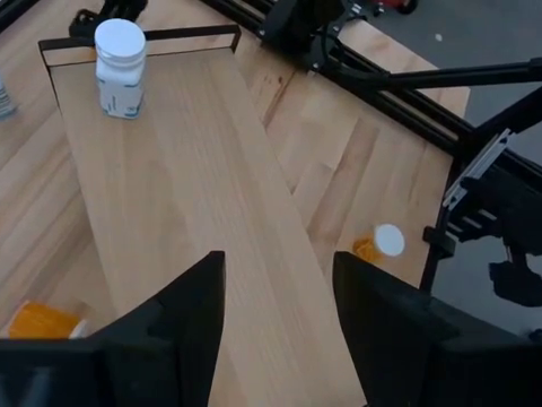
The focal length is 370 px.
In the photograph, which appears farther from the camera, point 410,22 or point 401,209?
point 410,22

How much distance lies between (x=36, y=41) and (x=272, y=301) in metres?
0.499

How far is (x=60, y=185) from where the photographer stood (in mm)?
452

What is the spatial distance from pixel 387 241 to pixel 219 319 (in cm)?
44.6

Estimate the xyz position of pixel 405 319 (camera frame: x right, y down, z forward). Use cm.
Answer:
(2.5, 2.1, 6.9)

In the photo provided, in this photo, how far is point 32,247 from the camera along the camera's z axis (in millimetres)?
418

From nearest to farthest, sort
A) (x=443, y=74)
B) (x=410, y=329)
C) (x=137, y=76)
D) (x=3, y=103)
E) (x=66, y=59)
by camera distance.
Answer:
1. (x=410, y=329)
2. (x=137, y=76)
3. (x=66, y=59)
4. (x=3, y=103)
5. (x=443, y=74)

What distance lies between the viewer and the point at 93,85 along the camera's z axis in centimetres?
35.7

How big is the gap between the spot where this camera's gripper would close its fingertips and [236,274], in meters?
0.238

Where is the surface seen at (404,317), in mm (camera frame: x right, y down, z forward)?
(25, 21, 69)

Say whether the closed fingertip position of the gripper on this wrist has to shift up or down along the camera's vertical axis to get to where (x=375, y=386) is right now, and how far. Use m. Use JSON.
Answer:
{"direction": "down", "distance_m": 0.020}

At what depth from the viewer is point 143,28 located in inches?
22.67

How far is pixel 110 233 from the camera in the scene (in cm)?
31.6

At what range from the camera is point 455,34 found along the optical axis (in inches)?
89.26

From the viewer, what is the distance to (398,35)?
2.093 m

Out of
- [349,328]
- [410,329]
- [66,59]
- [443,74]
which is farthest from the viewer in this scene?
[443,74]

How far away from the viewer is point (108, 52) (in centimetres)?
28.2

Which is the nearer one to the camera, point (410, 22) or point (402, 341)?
point (402, 341)

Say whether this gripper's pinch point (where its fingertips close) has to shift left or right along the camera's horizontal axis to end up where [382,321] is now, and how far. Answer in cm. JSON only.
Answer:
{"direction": "right", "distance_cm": 1.9}

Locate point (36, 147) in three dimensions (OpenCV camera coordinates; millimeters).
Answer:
(-307, -73, 458)

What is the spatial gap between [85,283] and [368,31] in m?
0.678

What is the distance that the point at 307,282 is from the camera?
362 millimetres

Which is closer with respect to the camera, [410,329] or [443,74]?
[410,329]

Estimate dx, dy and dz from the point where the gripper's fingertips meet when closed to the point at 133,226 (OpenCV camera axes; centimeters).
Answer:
(-12.8, 0.1, 21.4)

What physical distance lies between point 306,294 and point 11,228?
35.5 centimetres

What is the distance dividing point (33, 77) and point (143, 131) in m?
0.263

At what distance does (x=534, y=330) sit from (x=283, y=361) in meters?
1.780
